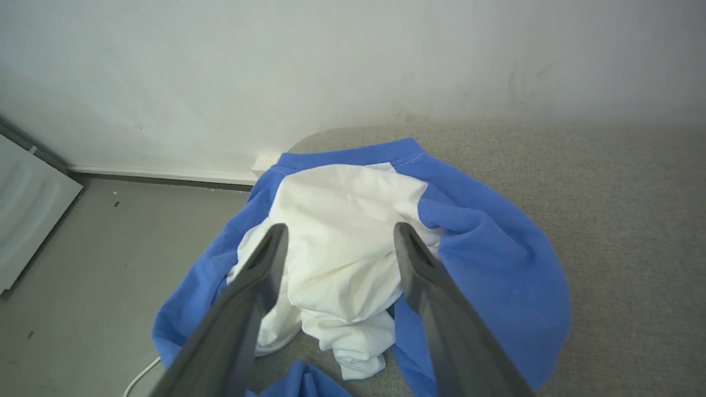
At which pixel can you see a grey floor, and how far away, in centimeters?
[83, 285], 80.3 centimeters

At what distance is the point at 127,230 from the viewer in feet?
2.951

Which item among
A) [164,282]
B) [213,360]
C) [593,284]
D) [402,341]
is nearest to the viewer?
[213,360]

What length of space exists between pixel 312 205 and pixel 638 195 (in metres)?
0.285

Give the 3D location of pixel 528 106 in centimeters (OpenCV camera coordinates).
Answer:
(25.5, -15.3, 38.7)

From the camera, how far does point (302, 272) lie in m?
0.184

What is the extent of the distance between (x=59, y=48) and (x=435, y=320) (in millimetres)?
796

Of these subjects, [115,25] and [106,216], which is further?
[106,216]

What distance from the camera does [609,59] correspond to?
0.307 meters

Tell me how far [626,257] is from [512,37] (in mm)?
271

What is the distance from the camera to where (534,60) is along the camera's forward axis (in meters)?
0.333

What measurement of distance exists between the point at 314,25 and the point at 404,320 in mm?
380

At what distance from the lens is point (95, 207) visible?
3.312 ft

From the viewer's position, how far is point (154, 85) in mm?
523

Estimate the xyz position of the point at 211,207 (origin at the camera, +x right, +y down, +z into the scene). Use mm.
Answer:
(-462, -11, 879)

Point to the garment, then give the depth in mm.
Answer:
(342, 220), 214 mm

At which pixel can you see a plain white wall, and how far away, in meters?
[353,66], 0.398 meters

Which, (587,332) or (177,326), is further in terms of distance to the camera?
(177,326)

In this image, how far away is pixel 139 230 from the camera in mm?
888

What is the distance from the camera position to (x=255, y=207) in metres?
0.289
